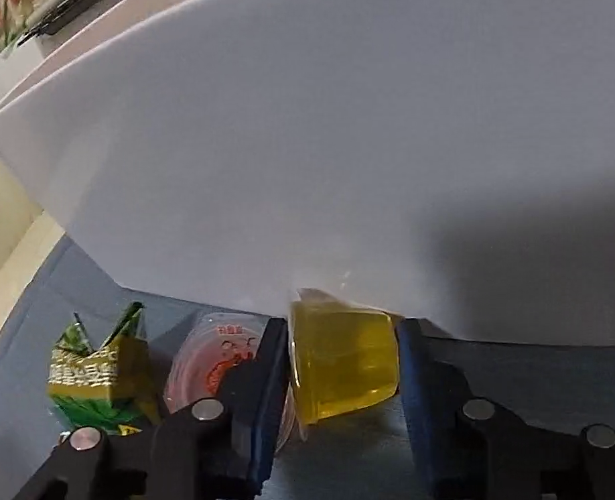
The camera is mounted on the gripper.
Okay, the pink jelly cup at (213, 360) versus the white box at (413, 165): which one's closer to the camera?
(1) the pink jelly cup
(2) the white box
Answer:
2
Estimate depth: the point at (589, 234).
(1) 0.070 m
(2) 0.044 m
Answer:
1
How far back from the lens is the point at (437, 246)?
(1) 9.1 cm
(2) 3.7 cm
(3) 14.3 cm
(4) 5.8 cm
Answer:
1
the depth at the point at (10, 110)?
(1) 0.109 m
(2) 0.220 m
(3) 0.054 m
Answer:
1
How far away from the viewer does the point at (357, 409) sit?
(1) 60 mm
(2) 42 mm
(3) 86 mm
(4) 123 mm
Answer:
4
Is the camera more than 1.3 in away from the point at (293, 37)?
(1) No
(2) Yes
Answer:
2
